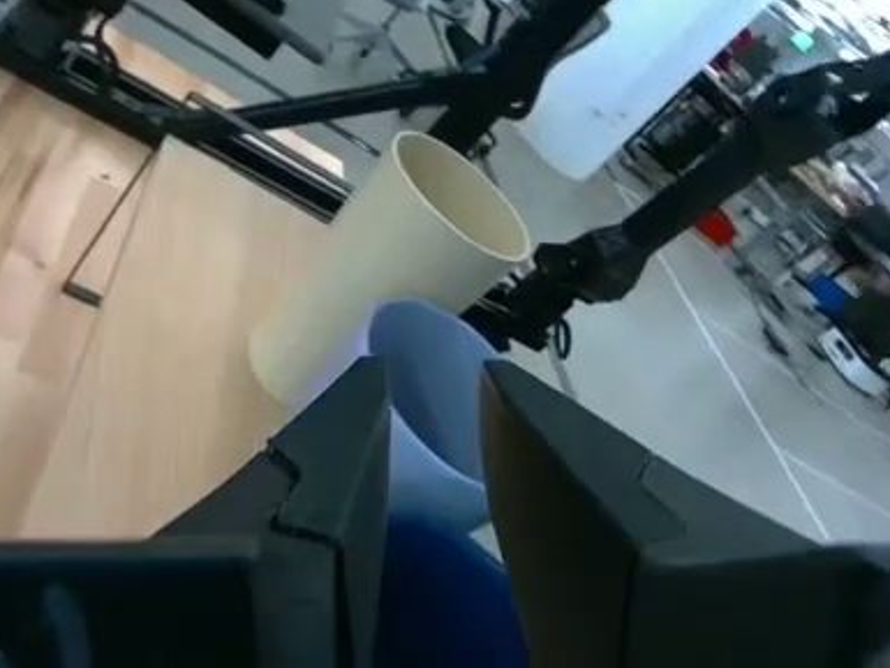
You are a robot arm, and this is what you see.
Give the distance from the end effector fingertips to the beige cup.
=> 8.3 inches
